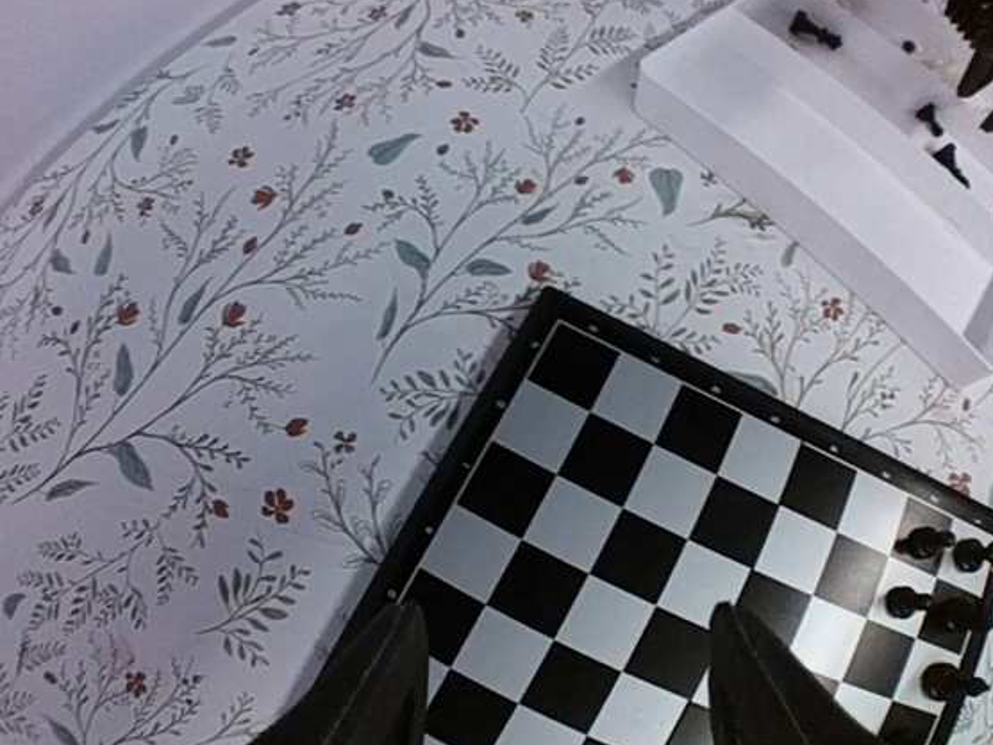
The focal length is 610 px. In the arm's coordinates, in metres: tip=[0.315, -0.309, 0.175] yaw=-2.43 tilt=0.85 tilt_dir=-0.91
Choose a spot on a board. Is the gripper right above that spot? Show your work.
Board: pixel (620, 490)
Going straight down, the gripper lands at: (544, 598)
Gap right in the picture ≈ 0.032 m
Gap up in the picture ≈ 0.046 m
Picture right, in the arm's axes = (cos(yaw), sin(yaw)) = (cos(-2.43), sin(-2.43)) = (-0.757, -0.653)
Picture up, in the arm's axes = (-sin(yaw), cos(yaw)) = (0.653, -0.757)
Move = gap right · picture right + gap up · picture up = 0.032 · (-0.757, -0.653) + 0.046 · (0.653, -0.757) = (0.006, -0.056) m
Goal = tip + move = (0.315, -0.309) + (0.006, -0.056) = (0.321, -0.365) m
Distance to move = √(0.006² + (-0.056)²) = 0.056 m
Lined up (within 0.02 m)? 0.056 ≥ 0.02, so no
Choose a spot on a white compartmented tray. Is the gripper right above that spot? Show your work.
White compartmented tray: pixel (808, 127)
Going straight down, the gripper lands at: (544, 598)
Gap right in the picture ≈ 0.165 m
Gap up in the picture ≈ 0.270 m
Picture right, in the arm's axes = (cos(yaw), sin(yaw)) = (cos(-2.43), sin(-2.43)) = (-0.757, -0.653)
Picture up, in the arm's axes = (-sin(yaw), cos(yaw)) = (0.653, -0.757)
Move = gap right · picture right + gap up · picture up = 0.165 · (-0.757, -0.653) + 0.270 · (0.653, -0.757) = (0.051, -0.312) m
Goal = tip + move = (0.315, -0.309) + (0.051, -0.312) = (0.366, -0.621) m
Distance to move = √(0.051² + (-0.312)²) = 0.316 m
Lined up (within 0.02 m)? 0.316 ≥ 0.02, so no
